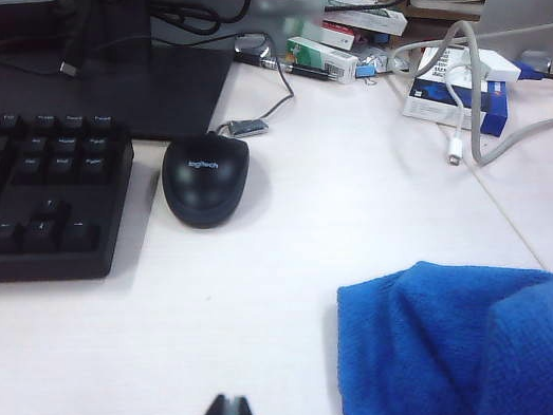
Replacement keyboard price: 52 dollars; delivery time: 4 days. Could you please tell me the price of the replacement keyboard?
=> The replacement keyboard costs 52 dollars.
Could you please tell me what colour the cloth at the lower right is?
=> The cloth is bright blue.
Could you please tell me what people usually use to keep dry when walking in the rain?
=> An umbrella or a raincoat
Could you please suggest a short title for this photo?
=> Desk with computer accessories and cloth
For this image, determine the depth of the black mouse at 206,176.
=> Approximately 323 mm.
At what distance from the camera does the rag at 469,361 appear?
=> Around 222 mm.
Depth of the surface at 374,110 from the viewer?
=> Roughly 505 mm from the viewpoint.
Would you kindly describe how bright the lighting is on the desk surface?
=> The desk surface is brightly lit and looks almost washed out.
